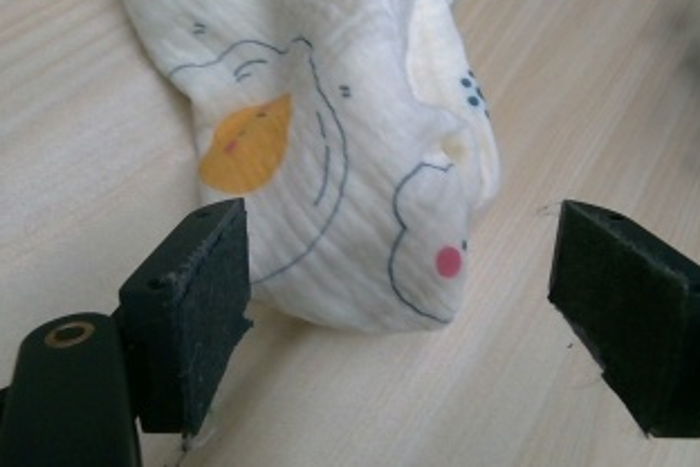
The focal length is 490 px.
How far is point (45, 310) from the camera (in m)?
0.128
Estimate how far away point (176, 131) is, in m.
0.155
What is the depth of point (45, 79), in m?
0.144
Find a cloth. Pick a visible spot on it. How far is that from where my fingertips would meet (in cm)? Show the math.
Where the fingertips would meet: at (400, 234), depth ≈ 11.4 cm
Cloth: at (333, 158), depth ≈ 12.2 cm
Forward = object depth - fingertip depth = 12.2 - 11.4 = 0.8 cm
Right of the fingertips ≈ -1.6 cm
Down from the fingertips ≈ -1.8 cm
Distance = √(forward² + right² + down²) = √(0.8² + (-1.6)² + (-1.8)²) = 2.5 cm
